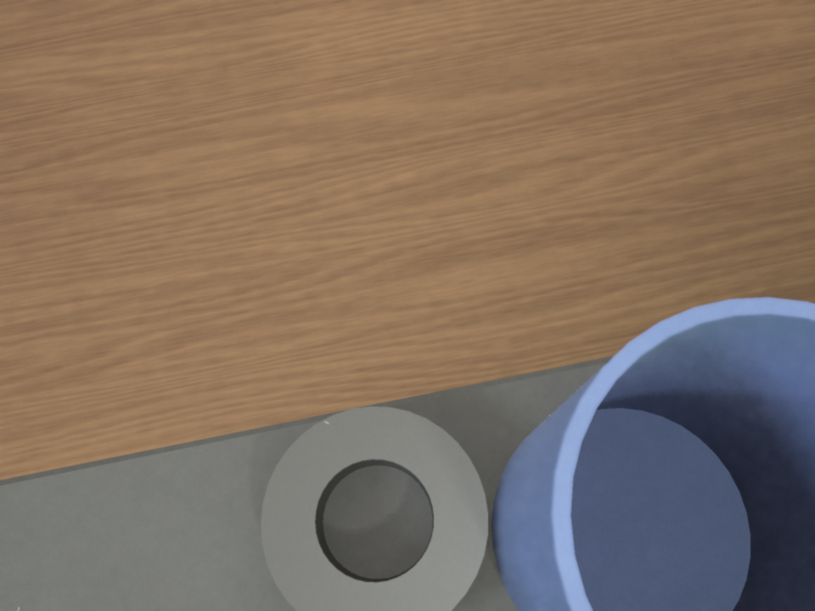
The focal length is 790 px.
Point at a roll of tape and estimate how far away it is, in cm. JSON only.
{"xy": [350, 452], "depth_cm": 21.7}
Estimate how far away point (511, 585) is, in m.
0.204
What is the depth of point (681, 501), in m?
0.227
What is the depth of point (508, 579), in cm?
20.6
